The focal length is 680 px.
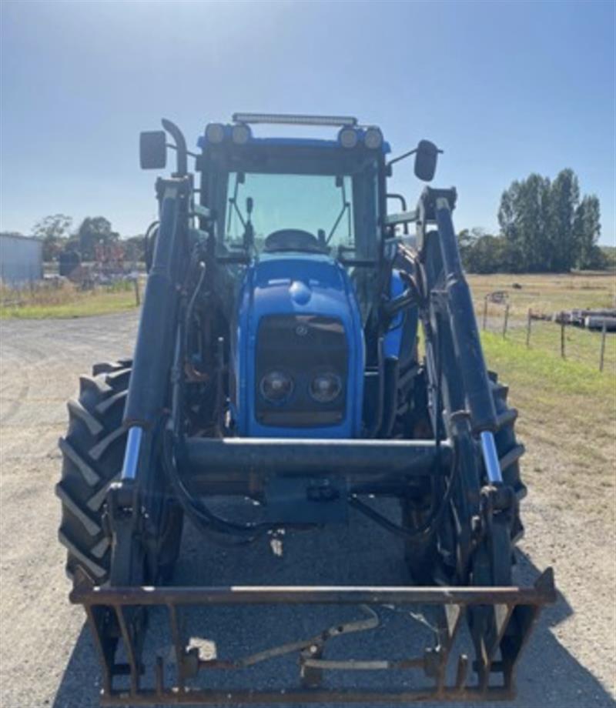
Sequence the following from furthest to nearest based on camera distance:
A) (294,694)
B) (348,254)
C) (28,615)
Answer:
(348,254), (28,615), (294,694)

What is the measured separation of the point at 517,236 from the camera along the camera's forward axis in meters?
72.6

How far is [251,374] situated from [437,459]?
1.03m

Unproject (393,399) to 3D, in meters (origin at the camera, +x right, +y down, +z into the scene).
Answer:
(0.49, 0.26, 3.87)

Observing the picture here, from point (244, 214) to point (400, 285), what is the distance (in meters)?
1.27

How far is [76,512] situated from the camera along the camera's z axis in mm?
3465

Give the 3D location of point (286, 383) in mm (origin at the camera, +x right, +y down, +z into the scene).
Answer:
(-113, 153, 3518)

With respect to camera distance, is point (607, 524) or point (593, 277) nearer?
point (607, 524)

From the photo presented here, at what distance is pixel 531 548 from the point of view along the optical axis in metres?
4.68

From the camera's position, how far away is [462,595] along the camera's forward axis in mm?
2590

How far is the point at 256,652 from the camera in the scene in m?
3.43

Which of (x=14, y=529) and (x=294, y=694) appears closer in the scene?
(x=294, y=694)

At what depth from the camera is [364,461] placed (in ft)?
10.6

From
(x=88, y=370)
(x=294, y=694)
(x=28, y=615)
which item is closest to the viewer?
(x=294, y=694)

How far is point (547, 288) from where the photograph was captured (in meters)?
47.3

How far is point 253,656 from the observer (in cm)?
262

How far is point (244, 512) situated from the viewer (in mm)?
5137

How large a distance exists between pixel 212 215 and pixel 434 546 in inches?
94.9

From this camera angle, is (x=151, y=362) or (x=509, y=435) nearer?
(x=151, y=362)

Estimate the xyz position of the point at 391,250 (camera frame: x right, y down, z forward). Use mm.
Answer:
(567, -703, 4621)

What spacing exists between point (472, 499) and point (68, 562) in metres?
2.13

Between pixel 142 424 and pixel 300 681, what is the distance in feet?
4.17

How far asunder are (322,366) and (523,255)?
72917 millimetres
